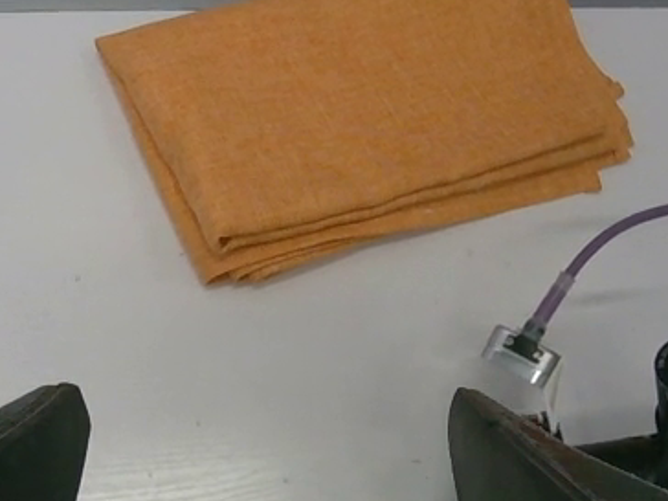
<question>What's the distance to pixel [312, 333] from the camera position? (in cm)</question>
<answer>51.3 cm</answer>
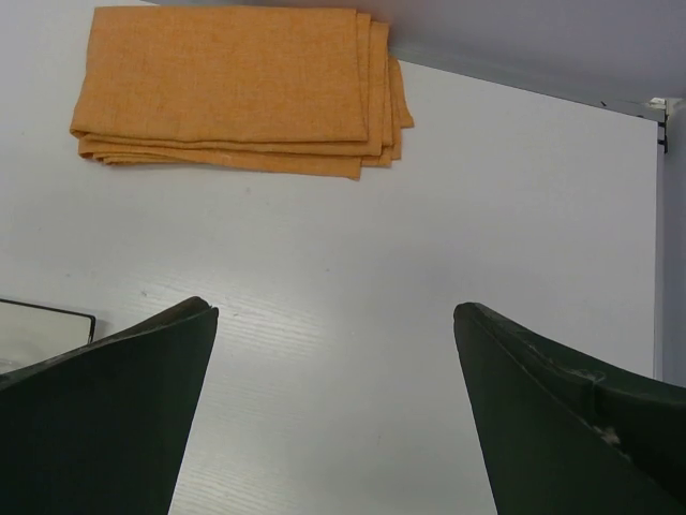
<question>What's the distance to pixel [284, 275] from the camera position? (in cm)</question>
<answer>49.1 cm</answer>
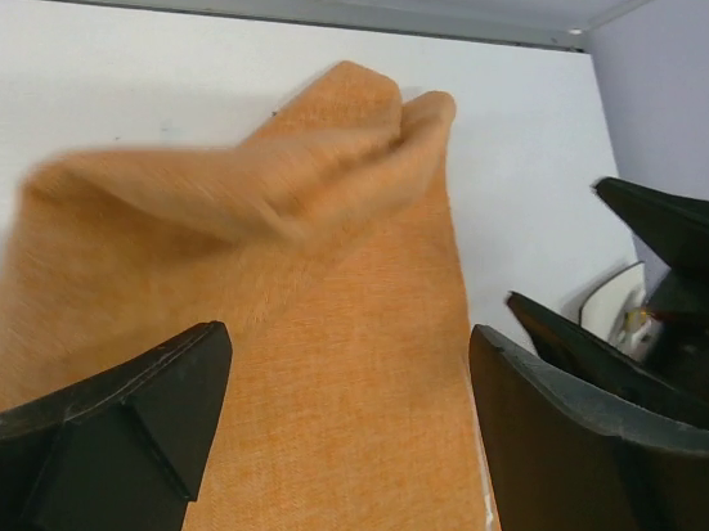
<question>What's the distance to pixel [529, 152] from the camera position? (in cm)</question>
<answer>57.2 cm</answer>
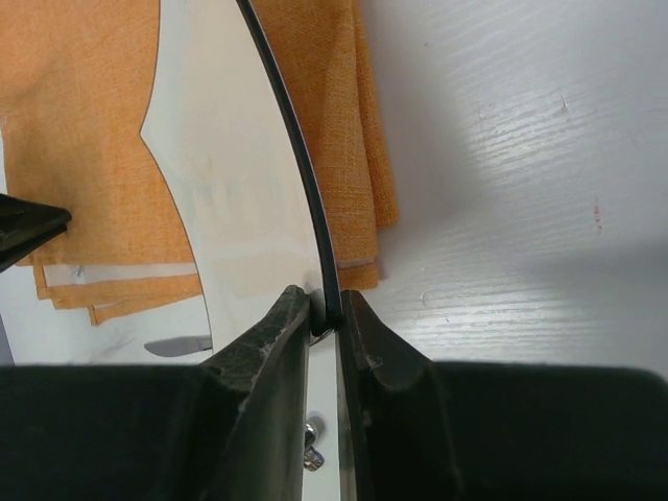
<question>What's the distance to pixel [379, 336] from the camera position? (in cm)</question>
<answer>9.6 cm</answer>
